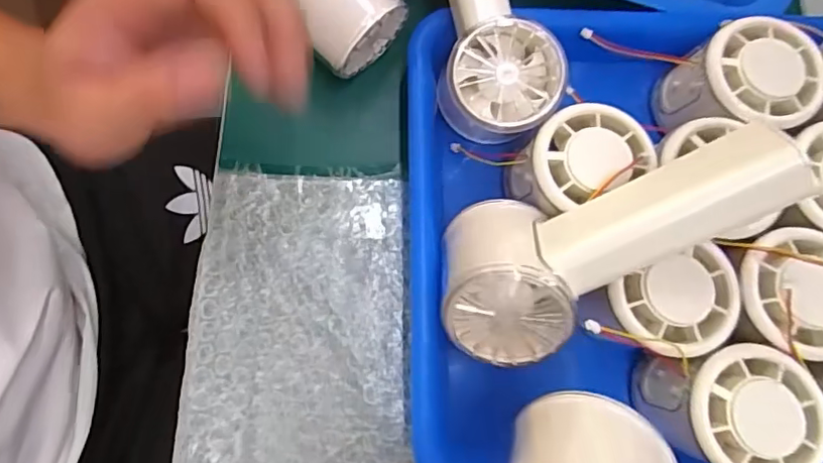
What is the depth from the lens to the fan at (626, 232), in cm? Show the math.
Edges: (447, 335), (779, 131)
Actual size across the line of sight: about 16.4 cm
Size in pixels = sqrt((779 - 447)^2 + (335 - 131)^2) = 390 px
Focal length: about 570 px
Distance = focal length * actual size / size in pixels = 570 * 16.4 / 390 = 24.0 cm
